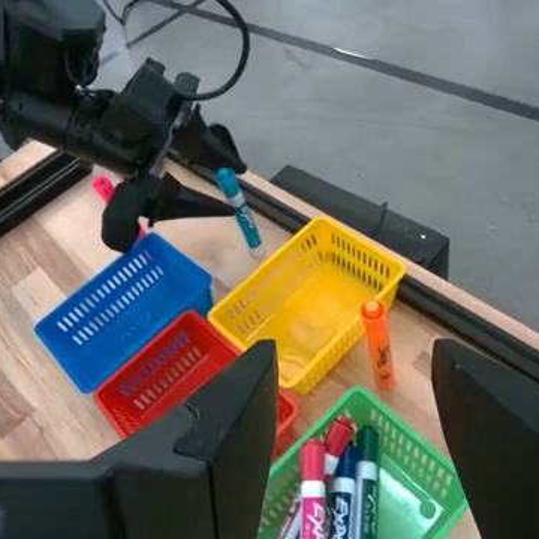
approach-axis distance from the gripper tips to the blue marker at (x=228, y=184) - 38.2 cm
required lateral move for the blue marker at (x=228, y=184) - left
